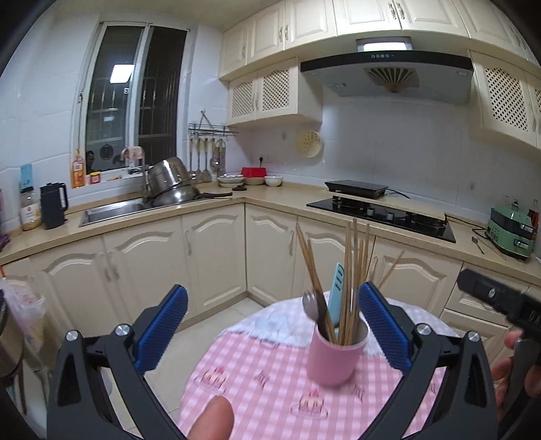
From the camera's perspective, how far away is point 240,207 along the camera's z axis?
131.1 centimetres

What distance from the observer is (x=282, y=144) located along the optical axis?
1.729m

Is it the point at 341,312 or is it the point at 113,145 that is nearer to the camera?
the point at 341,312

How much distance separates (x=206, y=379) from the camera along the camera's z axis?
26.4 cm

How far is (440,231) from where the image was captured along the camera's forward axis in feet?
2.443

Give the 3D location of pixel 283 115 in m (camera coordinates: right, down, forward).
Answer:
(0.078, -0.767, 1.289)

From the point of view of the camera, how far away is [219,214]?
3.965 ft

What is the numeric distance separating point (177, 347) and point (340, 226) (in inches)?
46.14

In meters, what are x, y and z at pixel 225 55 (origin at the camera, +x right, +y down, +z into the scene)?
(-0.415, -1.513, 1.346)

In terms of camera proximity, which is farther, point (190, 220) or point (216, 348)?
point (190, 220)

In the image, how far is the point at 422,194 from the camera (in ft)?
3.513

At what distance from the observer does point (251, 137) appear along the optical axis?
6.321 feet

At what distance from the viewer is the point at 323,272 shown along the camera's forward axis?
1029 mm

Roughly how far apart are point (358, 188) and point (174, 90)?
1605mm

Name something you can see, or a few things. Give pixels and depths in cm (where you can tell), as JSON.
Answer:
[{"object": "spoon", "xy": [477, 244]}, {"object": "green appliance", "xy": [512, 234]}, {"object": "light blue utensil", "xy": [336, 291], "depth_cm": 29.8}, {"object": "desk", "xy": [257, 379], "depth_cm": 27.6}, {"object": "pink cup", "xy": [336, 352], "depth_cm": 22.7}, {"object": "grey fork", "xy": [311, 305], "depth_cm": 27.7}]

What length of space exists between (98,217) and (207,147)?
3.556 feet

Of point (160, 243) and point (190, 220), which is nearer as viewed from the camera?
point (160, 243)

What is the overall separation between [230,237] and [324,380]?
1120 millimetres
